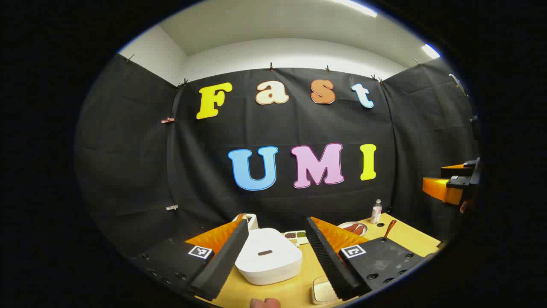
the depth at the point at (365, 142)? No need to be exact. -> 31 in
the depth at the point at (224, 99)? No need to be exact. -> 34 in
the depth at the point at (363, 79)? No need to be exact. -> 31 in
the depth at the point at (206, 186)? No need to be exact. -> 33 in
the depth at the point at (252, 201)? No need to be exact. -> 33 in
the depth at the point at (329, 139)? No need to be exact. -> 33 in
